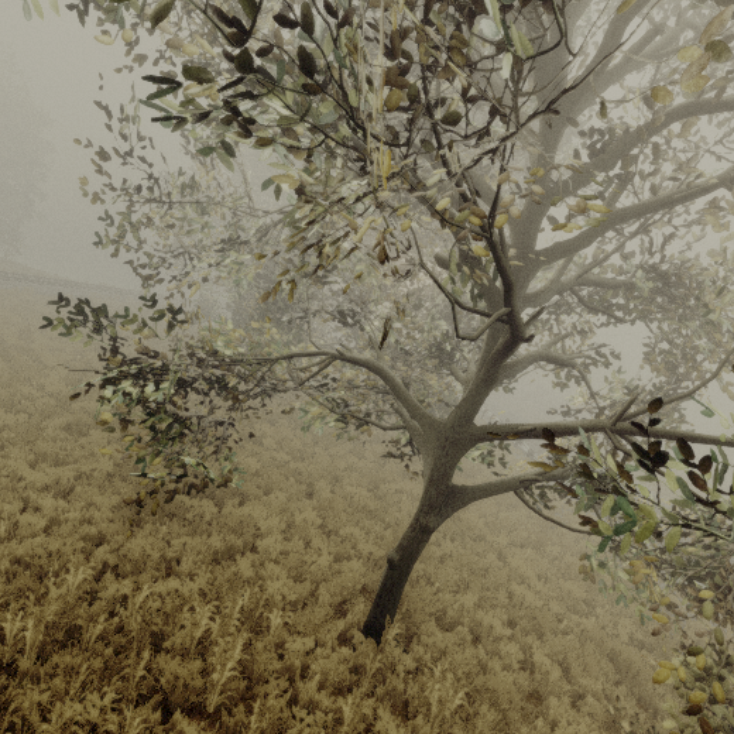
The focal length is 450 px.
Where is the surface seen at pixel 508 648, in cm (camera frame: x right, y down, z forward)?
(236, 468, 717)

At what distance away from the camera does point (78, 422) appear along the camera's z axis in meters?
11.1

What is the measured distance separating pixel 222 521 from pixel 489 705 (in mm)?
5348

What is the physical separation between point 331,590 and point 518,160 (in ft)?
48.9

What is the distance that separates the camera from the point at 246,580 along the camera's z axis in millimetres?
7512

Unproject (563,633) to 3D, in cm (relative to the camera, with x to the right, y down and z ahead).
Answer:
(397, 536, 868)

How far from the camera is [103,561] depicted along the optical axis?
6.86m

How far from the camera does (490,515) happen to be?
43.3ft

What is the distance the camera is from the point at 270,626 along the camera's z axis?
621cm

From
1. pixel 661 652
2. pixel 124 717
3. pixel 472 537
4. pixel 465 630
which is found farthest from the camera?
pixel 472 537

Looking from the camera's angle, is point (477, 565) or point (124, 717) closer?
point (124, 717)

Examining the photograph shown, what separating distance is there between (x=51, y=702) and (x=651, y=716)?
8.72 meters

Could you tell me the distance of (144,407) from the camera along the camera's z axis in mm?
6710

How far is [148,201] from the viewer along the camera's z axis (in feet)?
24.2

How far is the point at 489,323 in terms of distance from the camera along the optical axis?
4.43 meters

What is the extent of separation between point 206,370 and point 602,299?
691 cm

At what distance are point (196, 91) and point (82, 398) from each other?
42.9 feet

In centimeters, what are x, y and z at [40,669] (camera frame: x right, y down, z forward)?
(-352, 329, 484)

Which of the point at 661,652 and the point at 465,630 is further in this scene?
the point at 661,652

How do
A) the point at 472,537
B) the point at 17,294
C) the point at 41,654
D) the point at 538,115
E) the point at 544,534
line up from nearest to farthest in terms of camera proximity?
the point at 538,115 < the point at 41,654 < the point at 472,537 < the point at 544,534 < the point at 17,294

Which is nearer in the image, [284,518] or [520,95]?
[520,95]

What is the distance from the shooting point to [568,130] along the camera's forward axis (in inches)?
632
